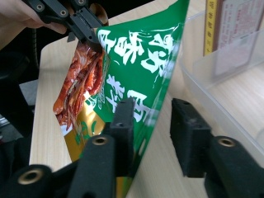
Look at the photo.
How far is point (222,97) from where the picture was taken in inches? About 9.4 in from the camera.
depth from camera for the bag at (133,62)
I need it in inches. Somewhere near 5.1 in.
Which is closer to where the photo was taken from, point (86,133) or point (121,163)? The nearer one is point (121,163).
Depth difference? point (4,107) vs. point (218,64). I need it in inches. Around 8.4 in, I think.
